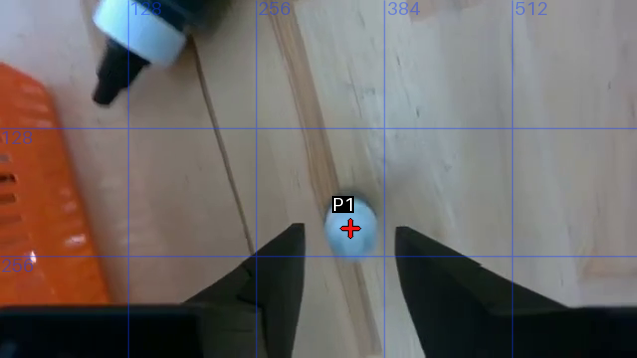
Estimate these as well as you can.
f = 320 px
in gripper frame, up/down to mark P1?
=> 1.2 cm up
